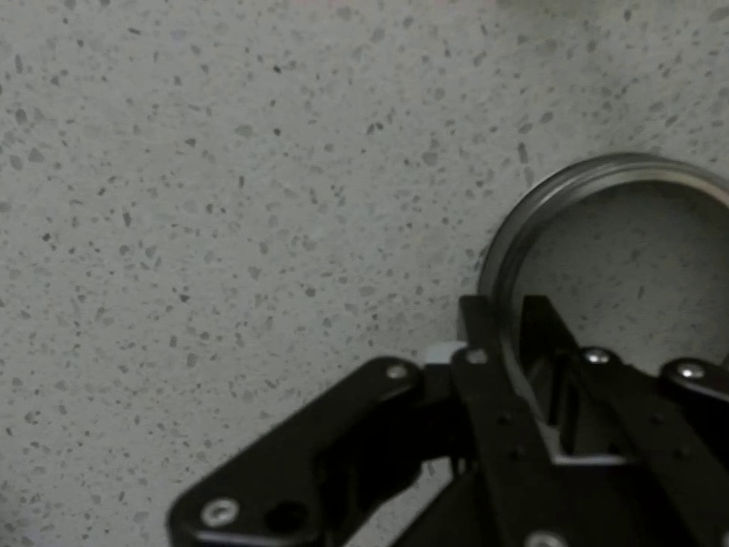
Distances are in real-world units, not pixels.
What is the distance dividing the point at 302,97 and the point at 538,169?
2.83 inches

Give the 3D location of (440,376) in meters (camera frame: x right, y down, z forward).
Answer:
(0.017, 0.024, 0.127)

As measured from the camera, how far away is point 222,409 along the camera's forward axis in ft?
0.598

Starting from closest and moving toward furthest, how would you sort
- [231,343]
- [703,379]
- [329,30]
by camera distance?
[703,379], [329,30], [231,343]

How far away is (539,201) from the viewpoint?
0.163 m

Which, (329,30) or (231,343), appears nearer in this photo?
(329,30)

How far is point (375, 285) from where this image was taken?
17.2 cm

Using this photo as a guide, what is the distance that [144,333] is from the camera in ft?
0.580

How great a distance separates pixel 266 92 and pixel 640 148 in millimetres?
110

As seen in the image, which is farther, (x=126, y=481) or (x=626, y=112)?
(x=126, y=481)

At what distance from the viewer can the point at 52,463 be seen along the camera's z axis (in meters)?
0.187

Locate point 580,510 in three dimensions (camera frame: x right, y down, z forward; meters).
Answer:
(0.033, 0.036, 0.082)

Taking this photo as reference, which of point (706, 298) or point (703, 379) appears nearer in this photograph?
point (703, 379)

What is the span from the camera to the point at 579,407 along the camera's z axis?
119mm

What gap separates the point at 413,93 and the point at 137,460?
0.145m

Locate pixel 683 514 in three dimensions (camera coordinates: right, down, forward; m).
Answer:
(0.042, 0.032, 0.071)

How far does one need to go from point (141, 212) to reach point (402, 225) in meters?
0.077

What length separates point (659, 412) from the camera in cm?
9.6

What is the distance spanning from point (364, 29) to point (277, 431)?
0.112 meters

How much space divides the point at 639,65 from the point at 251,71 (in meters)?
0.111

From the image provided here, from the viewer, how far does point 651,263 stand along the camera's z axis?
169 millimetres

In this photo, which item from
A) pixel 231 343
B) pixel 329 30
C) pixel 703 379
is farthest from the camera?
pixel 231 343

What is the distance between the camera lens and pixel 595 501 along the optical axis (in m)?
0.084
